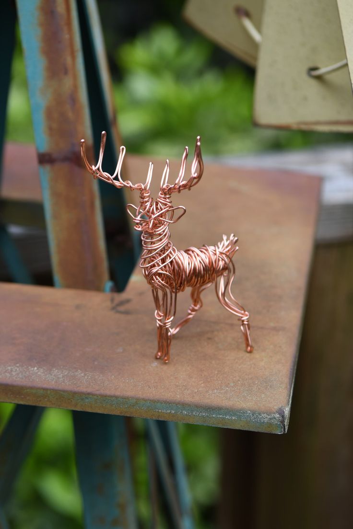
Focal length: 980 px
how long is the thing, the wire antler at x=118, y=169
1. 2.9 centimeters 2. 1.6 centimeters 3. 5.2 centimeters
1.

